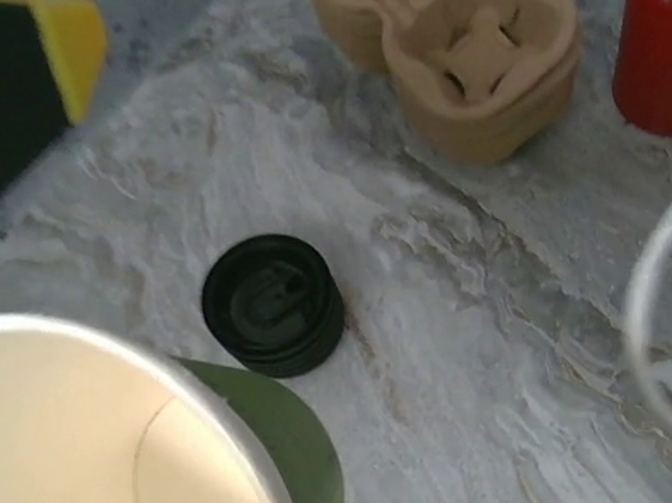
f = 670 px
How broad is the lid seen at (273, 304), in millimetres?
The real-world width of the lid seen at (273, 304) is close to 102 mm.
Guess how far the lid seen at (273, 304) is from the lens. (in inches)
The z-distance from the camera to the lid seen at (273, 304) is 18.1 in.
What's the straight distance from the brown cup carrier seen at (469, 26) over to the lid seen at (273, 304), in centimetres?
The direct distance between the brown cup carrier seen at (469, 26) and the lid seen at (273, 304) works out to 23.2 cm.
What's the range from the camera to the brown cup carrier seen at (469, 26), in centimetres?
Measured from the camera, the brown cup carrier seen at (469, 26) is 45.2 cm away.
